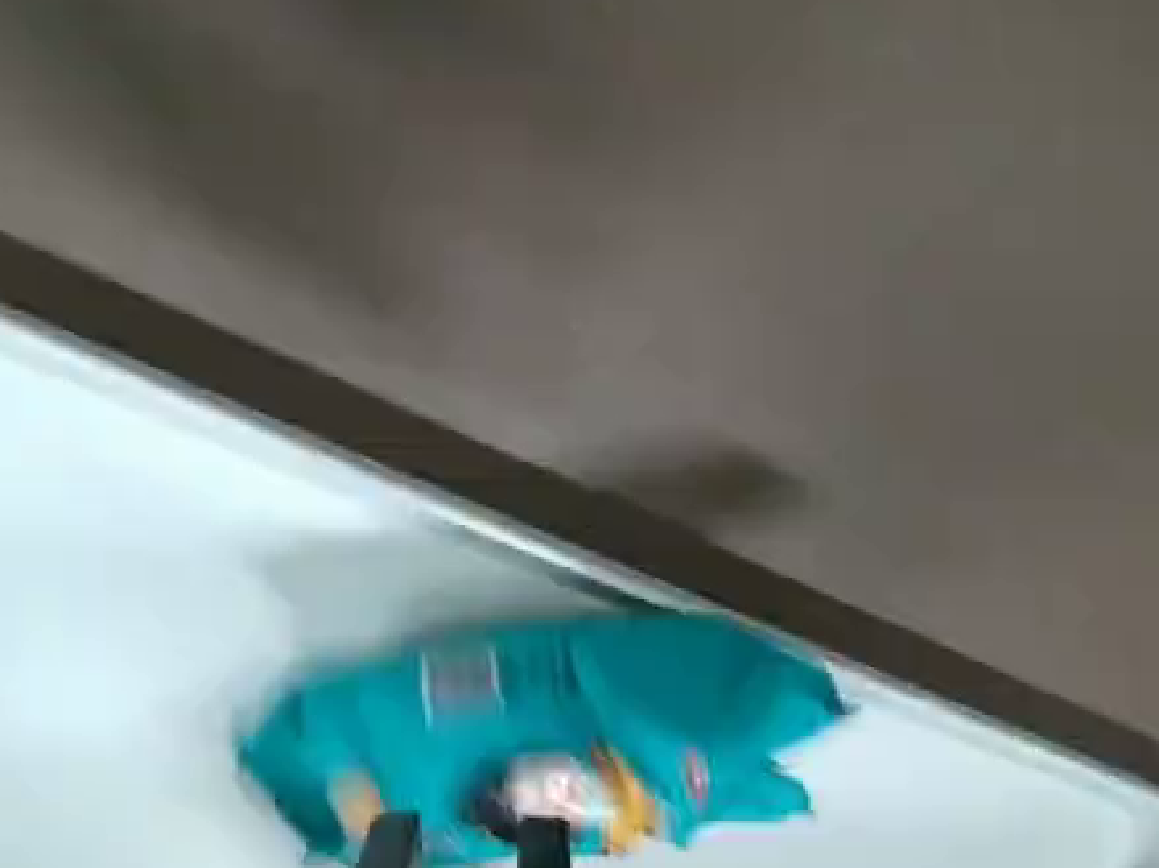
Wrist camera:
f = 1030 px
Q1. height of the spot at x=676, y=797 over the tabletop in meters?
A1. 0.044

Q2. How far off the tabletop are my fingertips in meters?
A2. 0.076

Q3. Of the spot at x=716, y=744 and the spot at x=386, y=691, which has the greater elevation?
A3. spot at x=716, y=744

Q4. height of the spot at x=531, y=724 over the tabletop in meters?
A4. 0.031

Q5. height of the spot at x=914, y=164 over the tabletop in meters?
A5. 0.000

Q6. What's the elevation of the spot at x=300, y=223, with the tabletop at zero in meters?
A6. 0.000

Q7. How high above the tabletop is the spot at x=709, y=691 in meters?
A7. 0.031

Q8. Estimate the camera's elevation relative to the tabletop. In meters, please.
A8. 0.186

